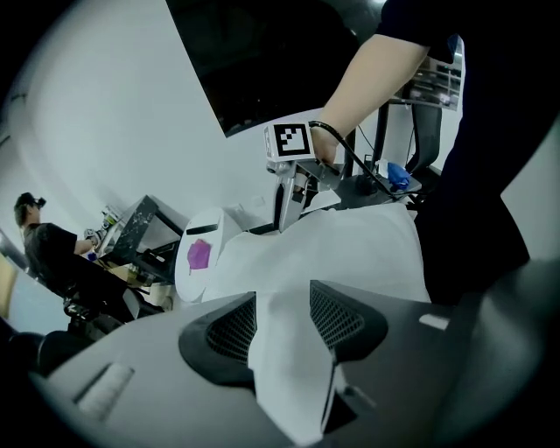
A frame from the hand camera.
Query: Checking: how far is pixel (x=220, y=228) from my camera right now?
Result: Pixel (x=220, y=228) appears at a camera distance of 79.6 cm.
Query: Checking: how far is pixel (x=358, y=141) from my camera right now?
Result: Pixel (x=358, y=141) appears at a camera distance of 79.6 cm.
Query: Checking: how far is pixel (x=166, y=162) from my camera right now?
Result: Pixel (x=166, y=162) appears at a camera distance of 64.7 cm.
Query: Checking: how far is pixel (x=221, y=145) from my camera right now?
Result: Pixel (x=221, y=145) appears at a camera distance of 68.0 cm.
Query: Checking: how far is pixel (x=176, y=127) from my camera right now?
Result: Pixel (x=176, y=127) appears at a camera distance of 53.1 cm.
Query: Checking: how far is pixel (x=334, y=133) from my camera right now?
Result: Pixel (x=334, y=133) appears at a camera distance of 20.7 cm.
